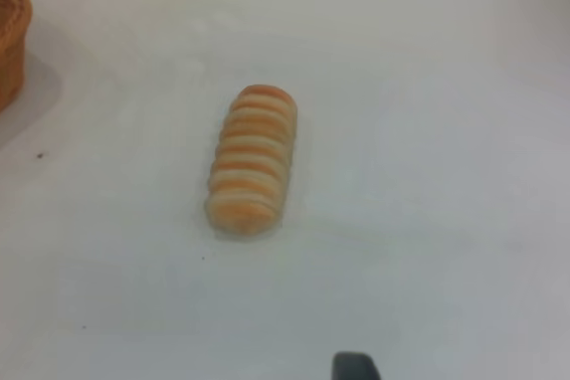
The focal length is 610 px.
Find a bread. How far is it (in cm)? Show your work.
Pixel: (251, 166)
Opposite edges: (217, 152), (289, 167)
Apparent size = √((289 - 217)² + (167 - 152)²) = 74 px
Physical size ≈ 6.3 cm
Distance from the camera = focal length × physical size / apparent size = 610 × 6.3 / 74 = 51.9 cm
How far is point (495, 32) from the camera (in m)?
0.633
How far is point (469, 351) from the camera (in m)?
0.449
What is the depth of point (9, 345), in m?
0.452
